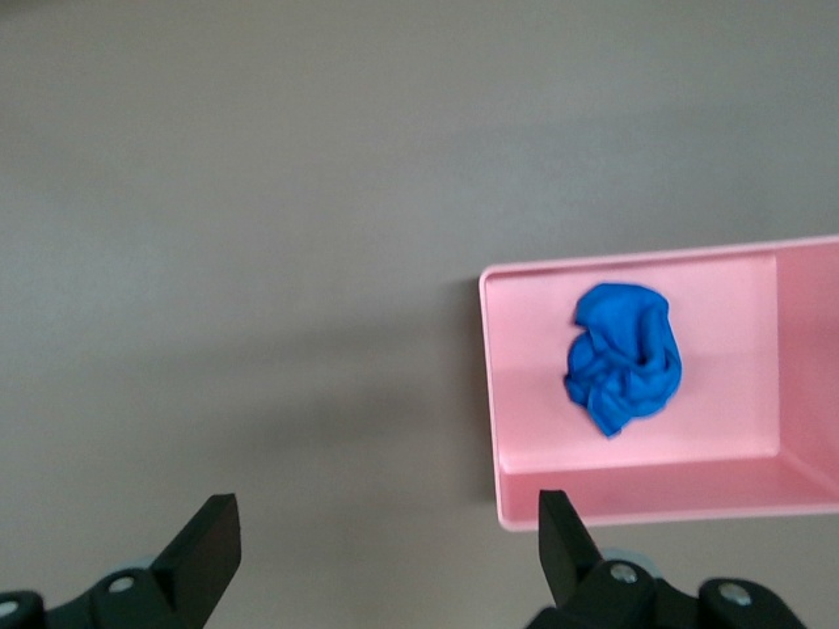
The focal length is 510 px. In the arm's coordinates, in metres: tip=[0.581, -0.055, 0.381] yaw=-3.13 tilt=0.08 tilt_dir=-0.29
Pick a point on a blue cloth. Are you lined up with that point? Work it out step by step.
Blue cloth: pixel (624, 363)
Where the gripper would land: (437, 339)
Gap right in the picture ≈ 0.185 m
Gap up in the picture ≈ -0.018 m
Picture right, in the arm's axes = (cos(yaw), sin(yaw)) = (cos(-3.13), sin(-3.13)) = (-1.000, -0.012)
Picture up, in the arm's axes = (-sin(yaw), cos(yaw)) = (0.012, -1.000)
Move = gap right × picture right + gap up × picture up = 0.185 × (-1.000, -0.012) + (-0.018) × (0.012, -1.000) = (-0.185, 0.016) m
New position = tip + move = (0.581, -0.055) + (-0.185, 0.016) = (0.396, -0.039) m
Length of the move = √((-0.185)² + 0.016²) = 0.186 m
Lined up (within 0.02 m)? 0.186 ≥ 0.02, so no
